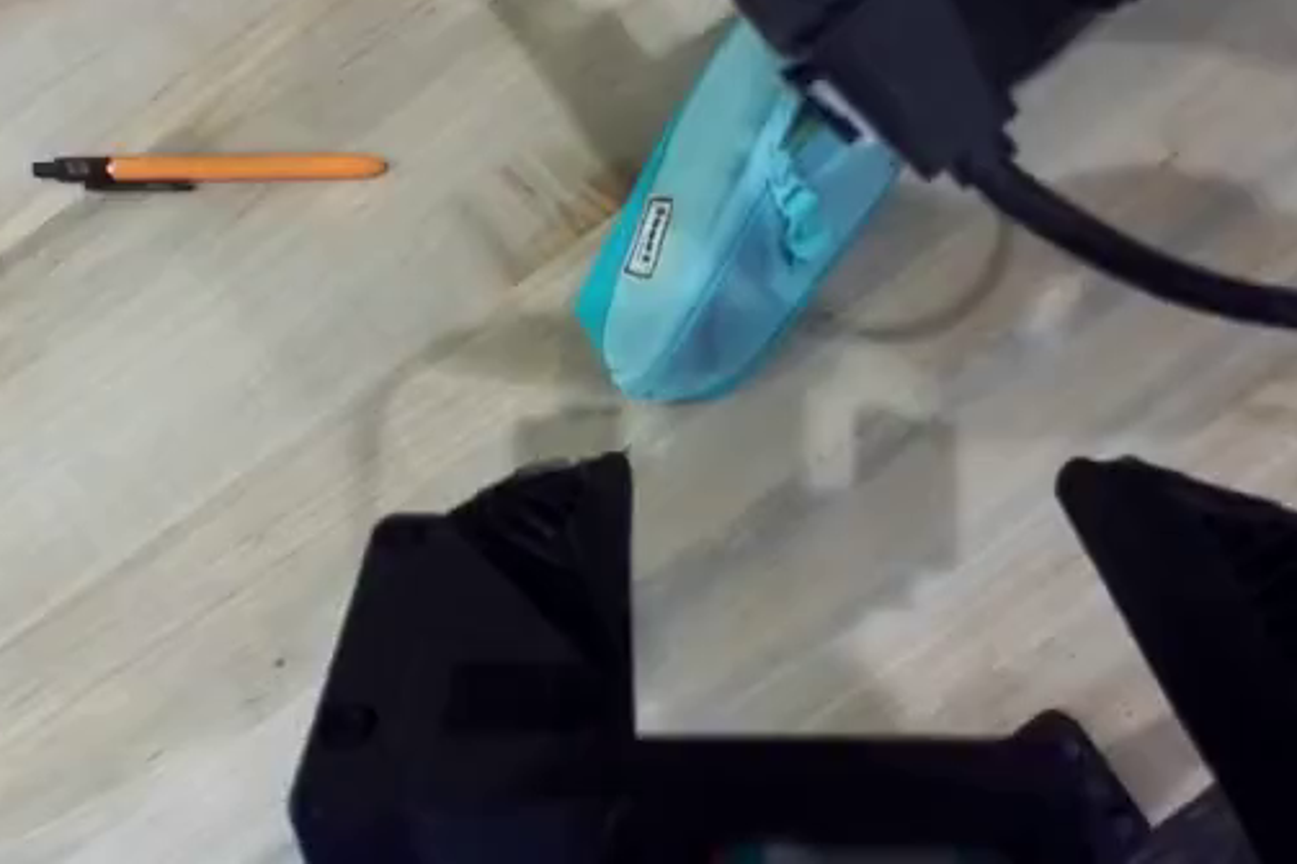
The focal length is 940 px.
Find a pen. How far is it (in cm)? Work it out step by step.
Pixel: (112, 171)
Edges: (34, 172), (382, 172)
Size in the image = 382 − 34 = 348 px
Actual size ≈ 14.6 cm
Depth = focal length × actual size / size in the image = 940 × 14.6 / 348 = 39.4 cm
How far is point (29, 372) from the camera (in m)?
0.401
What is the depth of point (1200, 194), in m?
0.414
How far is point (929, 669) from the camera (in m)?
0.413
